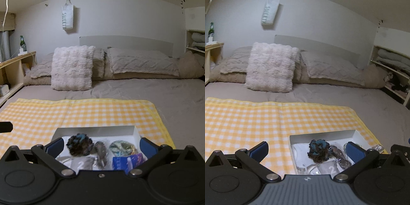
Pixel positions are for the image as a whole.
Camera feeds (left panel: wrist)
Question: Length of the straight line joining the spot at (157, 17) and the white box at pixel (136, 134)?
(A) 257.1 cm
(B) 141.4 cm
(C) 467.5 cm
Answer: (B) 141.4 cm

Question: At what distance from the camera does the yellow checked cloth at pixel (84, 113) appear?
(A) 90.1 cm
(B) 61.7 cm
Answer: (B) 61.7 cm

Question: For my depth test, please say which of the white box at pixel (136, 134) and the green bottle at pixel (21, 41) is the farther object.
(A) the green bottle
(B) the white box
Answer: (A) the green bottle

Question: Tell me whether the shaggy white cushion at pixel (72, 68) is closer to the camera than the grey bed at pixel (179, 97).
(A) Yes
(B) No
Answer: (B) No

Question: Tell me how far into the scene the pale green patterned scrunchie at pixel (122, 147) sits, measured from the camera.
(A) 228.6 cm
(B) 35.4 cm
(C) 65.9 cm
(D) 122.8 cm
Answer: (B) 35.4 cm

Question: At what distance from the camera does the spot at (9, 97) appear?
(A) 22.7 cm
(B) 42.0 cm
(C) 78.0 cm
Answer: (C) 78.0 cm

